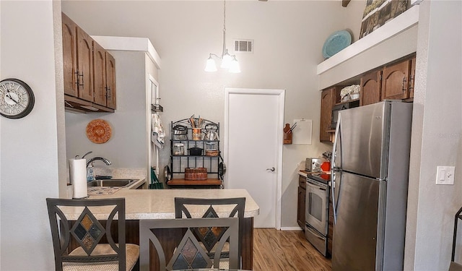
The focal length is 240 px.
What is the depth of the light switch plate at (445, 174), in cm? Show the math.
Edges: (436, 175), (454, 175)
Physical span ≈ 13.2 cm
Apparent span = 454 − 436 = 18 px
Depth = focal length × physical span ÷ apparent span = 240 × 13.2 ÷ 18 = 176.0 cm
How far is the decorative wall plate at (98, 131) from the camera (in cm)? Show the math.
Edges: (85, 131), (112, 131)
Physical span ≈ 32.1 cm
Apparent span = 112 − 85 = 27 px
Depth = focal length × physical span ÷ apparent span = 240 × 32.1 ÷ 27 = 285.3 cm
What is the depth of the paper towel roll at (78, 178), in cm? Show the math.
Edges: (77, 158), (79, 198)
Physical span ≈ 31.2 cm
Apparent span = √((79 − 77)² + (198 − 158)²) = 40 px
Depth = focal length × physical span ÷ apparent span = 240 × 31.2 ÷ 40 = 187.2 cm
